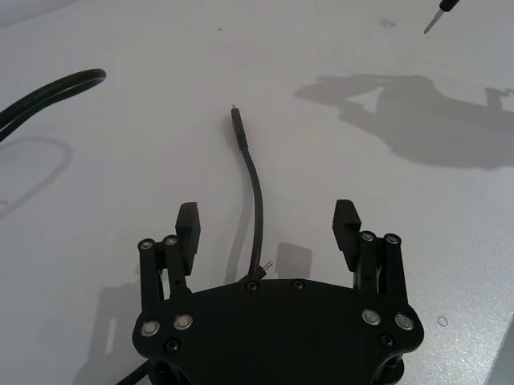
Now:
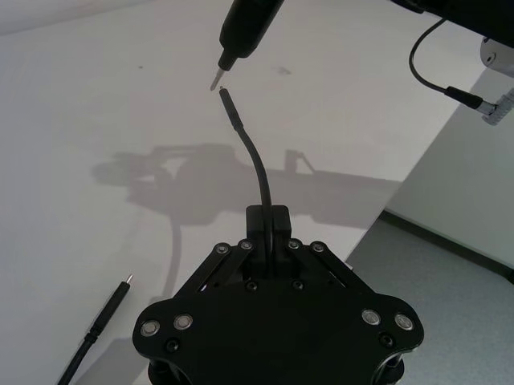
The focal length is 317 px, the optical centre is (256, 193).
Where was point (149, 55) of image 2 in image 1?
[222, 15]
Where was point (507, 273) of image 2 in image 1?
out of view
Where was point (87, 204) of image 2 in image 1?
[186, 188]
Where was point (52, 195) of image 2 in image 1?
[146, 178]
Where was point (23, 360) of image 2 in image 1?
hidden
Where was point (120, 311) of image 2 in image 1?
hidden
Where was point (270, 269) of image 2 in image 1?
moved
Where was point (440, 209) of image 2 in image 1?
out of view
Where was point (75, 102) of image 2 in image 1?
[151, 73]
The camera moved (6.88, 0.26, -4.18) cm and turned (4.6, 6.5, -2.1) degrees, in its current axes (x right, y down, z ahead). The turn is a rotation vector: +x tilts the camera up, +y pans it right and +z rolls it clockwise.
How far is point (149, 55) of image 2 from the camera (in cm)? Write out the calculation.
Match in image 1: (222, 15)
Lens distortion: small
With the camera's turn undone = (222, 15) rotated by (-4.6, -6.5, 2.1) degrees = (193, 43)
Shift in x = 193 - 149 = 44 px
Pixels from centre = 193 - 256 = -63 px
Depth = (focal length × move right - pixels from centre × move ahead) / shift = (317 × 6.88 - (-63) × (-4.18)) / 44 = (2180.96 - 263.34) / 44 = 1917.62 / 44 = 43.6 cm
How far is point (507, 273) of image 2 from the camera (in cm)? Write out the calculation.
Match in image 1: out of view, so can't triangulate
Estimated depth ≈ 103.3 cm
